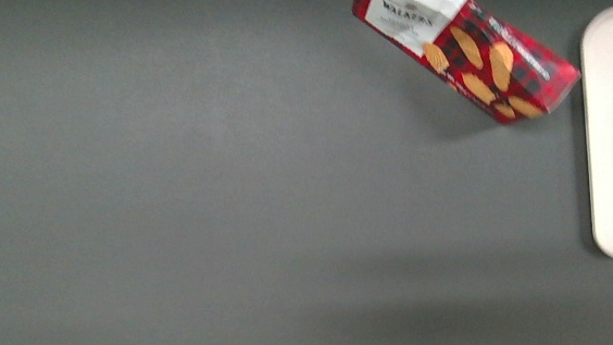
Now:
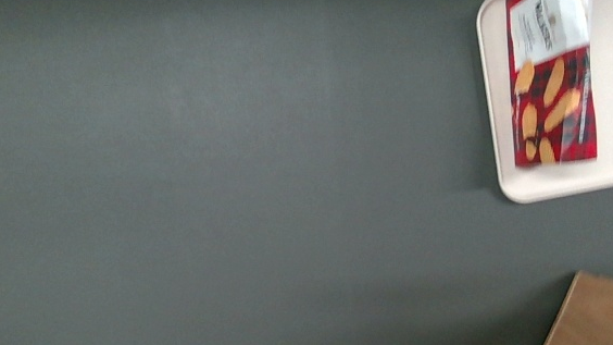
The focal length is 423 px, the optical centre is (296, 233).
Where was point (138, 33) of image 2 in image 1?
[179, 45]
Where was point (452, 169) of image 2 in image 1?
[538, 210]
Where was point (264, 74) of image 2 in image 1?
[323, 96]
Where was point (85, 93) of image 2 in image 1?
[117, 112]
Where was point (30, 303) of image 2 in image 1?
[53, 342]
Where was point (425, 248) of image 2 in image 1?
[501, 300]
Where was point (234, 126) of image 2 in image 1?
[285, 155]
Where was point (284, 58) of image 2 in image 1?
[347, 77]
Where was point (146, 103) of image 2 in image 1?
[185, 126]
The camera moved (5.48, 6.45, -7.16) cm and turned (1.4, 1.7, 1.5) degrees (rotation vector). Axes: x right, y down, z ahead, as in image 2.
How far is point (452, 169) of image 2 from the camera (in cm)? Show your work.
Match in image 1: (538, 210)
Lens distortion: small
With the camera's turn undone = (538, 210) rotated by (-1.4, -1.7, -1.5) degrees = (521, 215)
Disparity in x = 521 - 452 = 69 px
Pixels from centre = 521 - 296 = 225 px
Depth = (focal length × move right - pixels from centre × move ahead) / disparity = (423 × 5.48 - 225 × (-7.16)) / 69 = (2318.04 - (-1611)) / 69 = 3929.04 / 69 = 56.9 cm
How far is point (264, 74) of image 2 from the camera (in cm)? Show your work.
Match in image 1: (323, 96)
Lens distortion: small
With the camera's turn undone = (323, 96) rotated by (-1.4, -1.7, -1.5) degrees = (307, 107)
Disparity in x = 307 - 264 = 43 px
Pixels from centre = 307 - 296 = 11 px
Depth = (focal length × move right - pixels from centre × move ahead) / disparity = (423 × 5.48 - 11 × (-7.16)) / 43 = (2318.04 - (-78.76)) / 43 = 2396.8 / 43 = 55.7 cm
